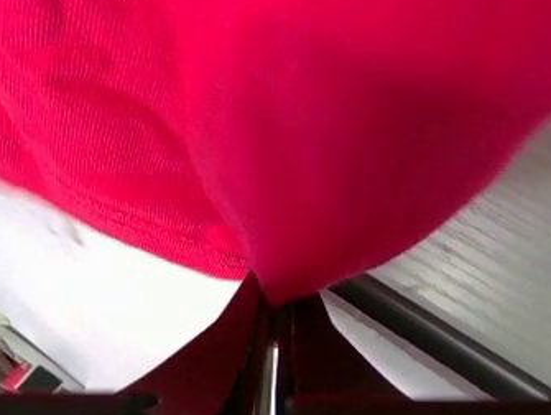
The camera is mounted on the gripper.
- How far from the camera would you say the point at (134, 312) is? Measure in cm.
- Looking through the camera, the point at (134, 312) is about 30 cm away.
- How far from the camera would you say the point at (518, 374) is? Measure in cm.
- Looking through the camera, the point at (518, 374) is about 14 cm away.
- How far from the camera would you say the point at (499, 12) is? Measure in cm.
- Looking through the camera, the point at (499, 12) is about 7 cm away.
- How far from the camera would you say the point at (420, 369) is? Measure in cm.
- Looking through the camera, the point at (420, 369) is about 16 cm away.
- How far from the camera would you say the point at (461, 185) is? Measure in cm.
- Looking through the camera, the point at (461, 185) is about 10 cm away.
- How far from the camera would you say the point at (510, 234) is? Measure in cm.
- Looking through the camera, the point at (510, 234) is about 11 cm away.
